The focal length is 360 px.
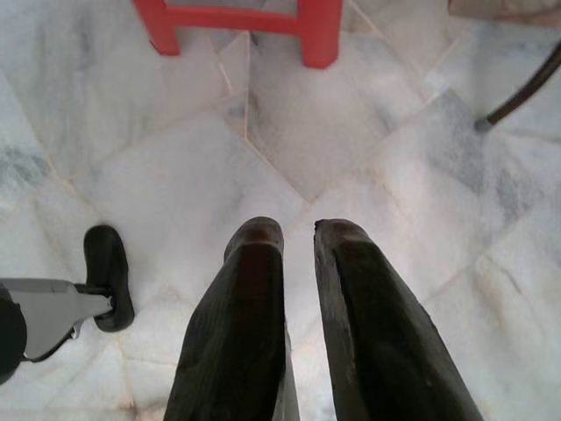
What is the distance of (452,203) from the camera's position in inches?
25.65

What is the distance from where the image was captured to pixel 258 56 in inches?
25.61

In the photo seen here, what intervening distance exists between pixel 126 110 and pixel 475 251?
2.294ft

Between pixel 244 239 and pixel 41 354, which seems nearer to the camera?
pixel 244 239

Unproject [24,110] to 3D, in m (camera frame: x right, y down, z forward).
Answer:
(-0.480, -0.185, 0.658)

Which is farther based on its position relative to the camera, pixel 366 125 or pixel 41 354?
pixel 366 125

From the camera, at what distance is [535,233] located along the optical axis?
0.652 meters

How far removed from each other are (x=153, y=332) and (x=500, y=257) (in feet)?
2.167

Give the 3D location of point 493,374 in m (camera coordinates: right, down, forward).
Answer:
(0.400, 0.309, 0.657)

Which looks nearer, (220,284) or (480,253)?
(220,284)

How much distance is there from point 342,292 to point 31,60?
816mm

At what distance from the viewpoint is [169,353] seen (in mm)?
654

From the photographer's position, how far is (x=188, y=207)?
65.3 cm

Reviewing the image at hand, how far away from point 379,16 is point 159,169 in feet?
1.629

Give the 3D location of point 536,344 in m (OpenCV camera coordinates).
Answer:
(0.477, 0.252, 0.656)

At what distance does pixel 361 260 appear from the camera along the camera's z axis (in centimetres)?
7.0

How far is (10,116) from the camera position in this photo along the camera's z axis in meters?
0.659

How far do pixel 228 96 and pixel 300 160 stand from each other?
178 millimetres

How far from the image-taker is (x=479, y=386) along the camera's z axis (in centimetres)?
65.7

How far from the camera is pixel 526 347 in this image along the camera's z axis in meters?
0.657

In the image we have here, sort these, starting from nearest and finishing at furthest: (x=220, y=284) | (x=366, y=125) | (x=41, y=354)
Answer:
(x=220, y=284) → (x=41, y=354) → (x=366, y=125)

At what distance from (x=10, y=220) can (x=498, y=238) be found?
91.2 cm

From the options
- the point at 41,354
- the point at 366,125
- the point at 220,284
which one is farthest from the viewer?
the point at 366,125
